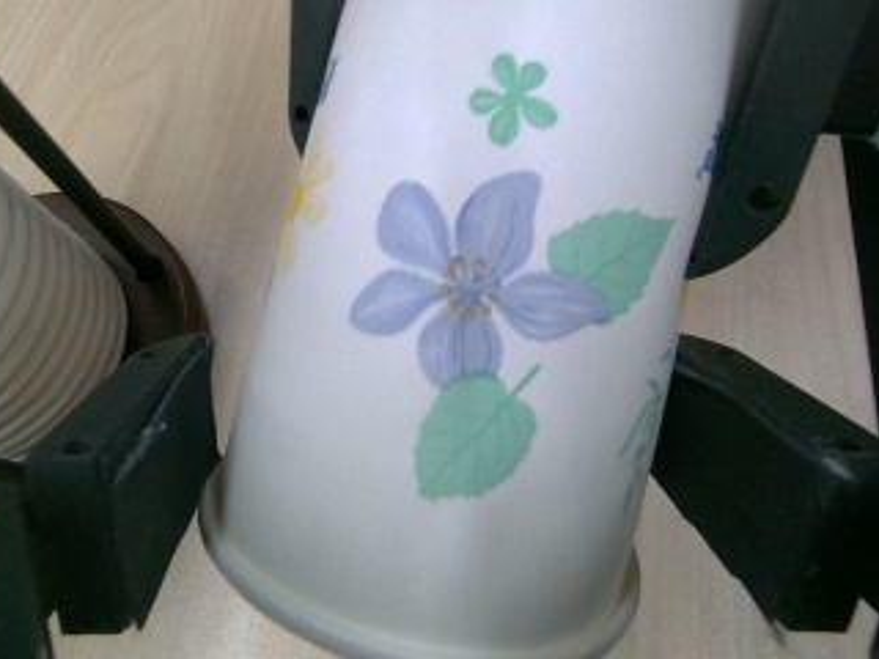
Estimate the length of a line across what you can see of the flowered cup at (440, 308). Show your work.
Physical span ~ 4.5 cm
Edge pixels: (275, 279), (672, 350)
Apparent span = sqrt((672 - 275)**2 + (350 - 279)**2) = 403 px
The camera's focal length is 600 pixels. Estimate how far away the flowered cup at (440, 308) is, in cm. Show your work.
Depth = focal length * physical span / apparent span = 600 * 4.5 / 403 = 6.7 cm
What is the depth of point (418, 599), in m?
0.068
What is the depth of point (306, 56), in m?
0.094
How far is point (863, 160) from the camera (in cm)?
19.8
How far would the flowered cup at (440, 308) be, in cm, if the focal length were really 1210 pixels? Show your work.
Depth = focal length * physical span / apparent span = 1210 * 4.5 / 403 = 13.5 cm
